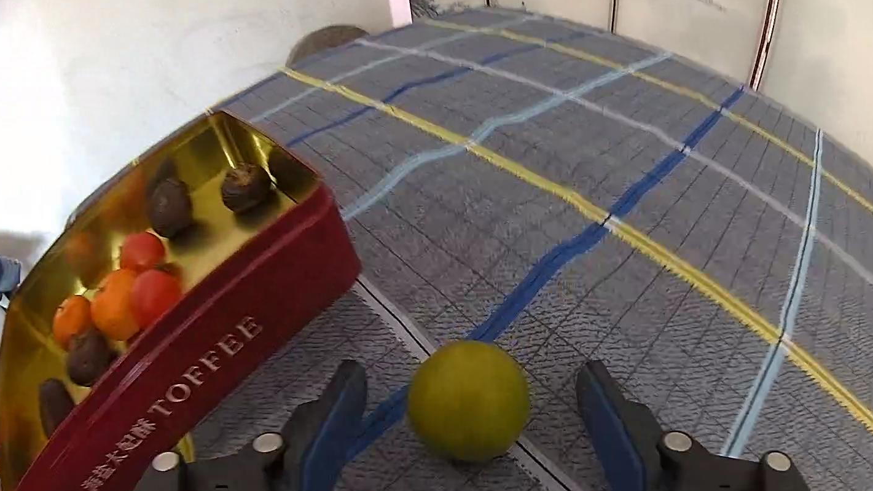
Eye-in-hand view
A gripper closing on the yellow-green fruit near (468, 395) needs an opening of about 3.4 cm.
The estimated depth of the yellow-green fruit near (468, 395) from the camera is 9.5 cm.
